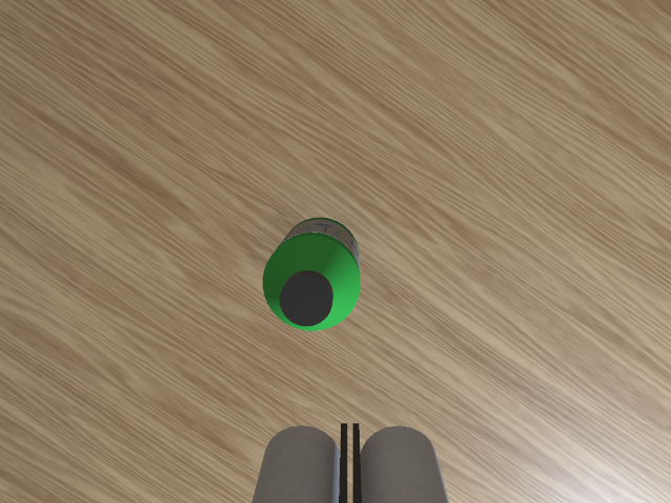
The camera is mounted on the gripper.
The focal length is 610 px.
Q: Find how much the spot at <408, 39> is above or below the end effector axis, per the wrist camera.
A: 121 millimetres up
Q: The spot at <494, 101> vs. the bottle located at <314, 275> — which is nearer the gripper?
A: The bottle located at <314, 275>
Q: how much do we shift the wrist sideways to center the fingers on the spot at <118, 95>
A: 176 millimetres left
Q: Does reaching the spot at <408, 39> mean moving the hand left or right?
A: Right
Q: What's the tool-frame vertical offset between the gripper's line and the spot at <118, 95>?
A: 81 millimetres up
